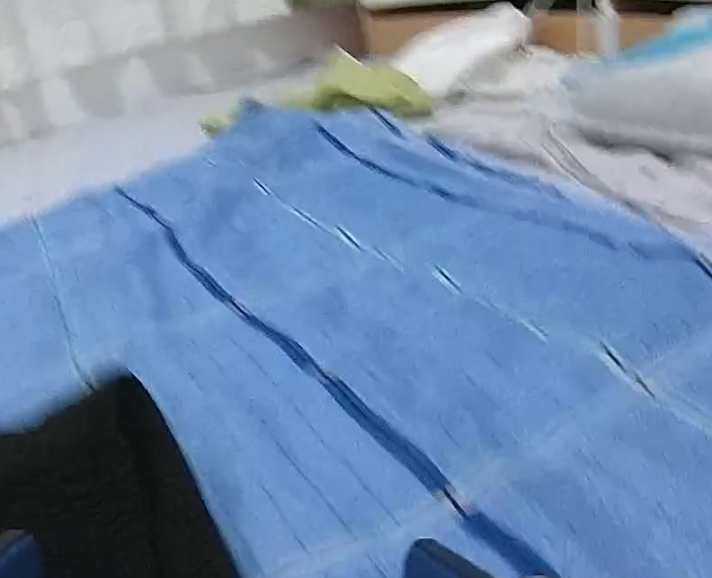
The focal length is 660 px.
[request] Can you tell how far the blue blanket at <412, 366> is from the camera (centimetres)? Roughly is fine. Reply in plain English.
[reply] The distance from the camera to the blue blanket at <412, 366> is 31 cm.
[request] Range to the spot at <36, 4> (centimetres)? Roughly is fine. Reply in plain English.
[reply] The camera is separated from the spot at <36, 4> by 136 cm.
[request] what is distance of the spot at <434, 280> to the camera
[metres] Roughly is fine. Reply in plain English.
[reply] The spot at <434, 280> appears at a camera distance of 0.38 m.
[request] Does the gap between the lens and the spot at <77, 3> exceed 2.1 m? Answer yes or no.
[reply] no
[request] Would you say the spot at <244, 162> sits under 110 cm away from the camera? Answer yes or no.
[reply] yes
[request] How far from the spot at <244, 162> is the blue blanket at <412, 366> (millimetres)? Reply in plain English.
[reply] The blue blanket at <412, 366> and the spot at <244, 162> are 395 mm apart.
